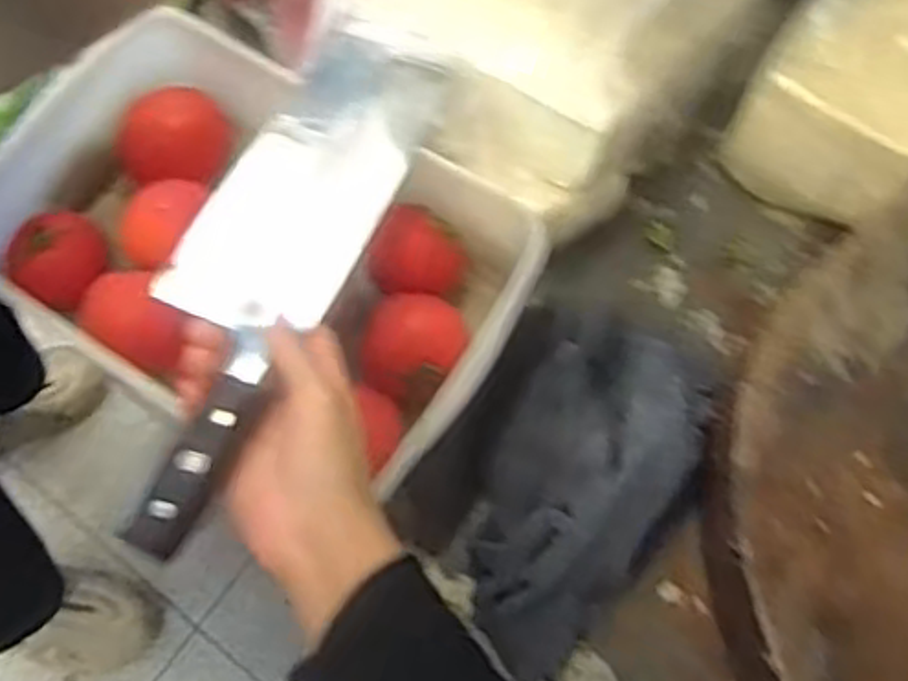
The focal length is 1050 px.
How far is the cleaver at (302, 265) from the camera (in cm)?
54.3
